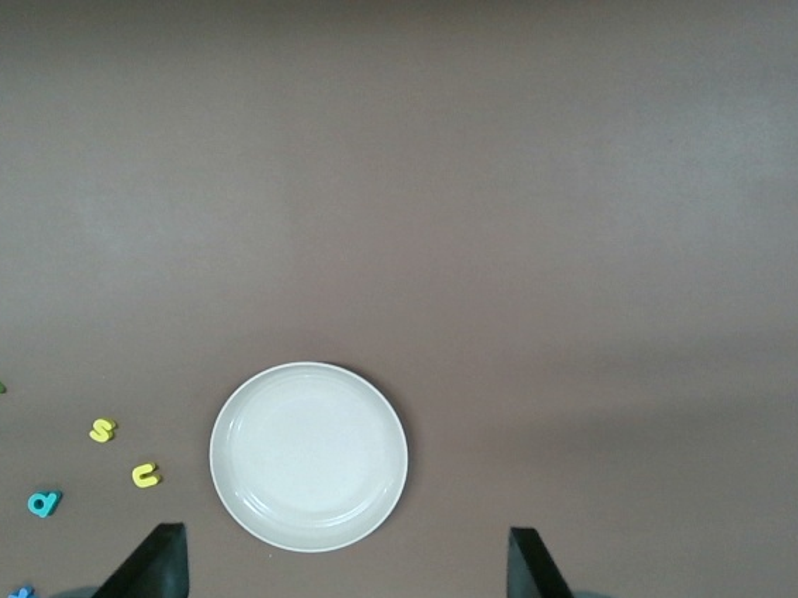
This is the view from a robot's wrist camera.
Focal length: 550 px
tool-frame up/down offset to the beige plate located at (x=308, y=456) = down 105 millimeters
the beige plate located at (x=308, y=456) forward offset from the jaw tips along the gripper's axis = 390 millimeters
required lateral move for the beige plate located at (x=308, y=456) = left
